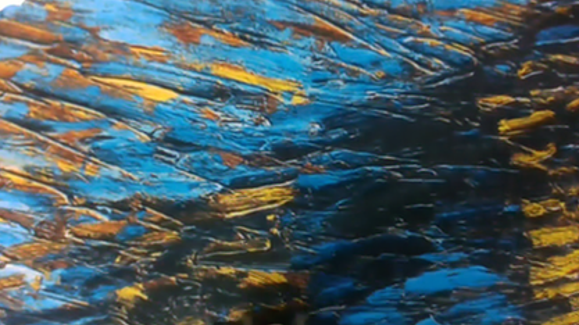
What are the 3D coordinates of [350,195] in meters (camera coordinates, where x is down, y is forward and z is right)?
(0.014, 0.260, 0.025)

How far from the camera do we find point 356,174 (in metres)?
0.260

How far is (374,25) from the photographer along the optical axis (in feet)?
0.846

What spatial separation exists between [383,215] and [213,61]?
0.311 feet

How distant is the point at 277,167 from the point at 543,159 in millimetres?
112

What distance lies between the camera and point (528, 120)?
263mm

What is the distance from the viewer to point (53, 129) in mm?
252

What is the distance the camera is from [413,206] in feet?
0.860

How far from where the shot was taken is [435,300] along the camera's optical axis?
26.4 cm

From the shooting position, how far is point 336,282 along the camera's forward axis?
0.858 ft

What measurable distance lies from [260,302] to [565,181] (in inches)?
5.41

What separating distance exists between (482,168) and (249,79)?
0.341 ft

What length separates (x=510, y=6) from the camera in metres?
0.261

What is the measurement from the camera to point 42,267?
0.254 m

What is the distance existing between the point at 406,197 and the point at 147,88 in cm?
11.5

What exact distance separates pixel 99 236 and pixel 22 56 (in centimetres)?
7.8

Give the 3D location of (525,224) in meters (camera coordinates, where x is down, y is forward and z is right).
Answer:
(0.026, 0.265, 0.099)

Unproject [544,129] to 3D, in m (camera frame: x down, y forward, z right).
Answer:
(-0.014, 0.264, 0.107)
